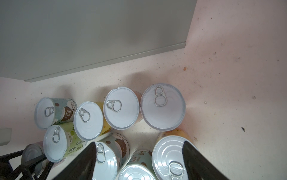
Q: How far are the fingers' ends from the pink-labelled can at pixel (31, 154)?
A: 12 inches.
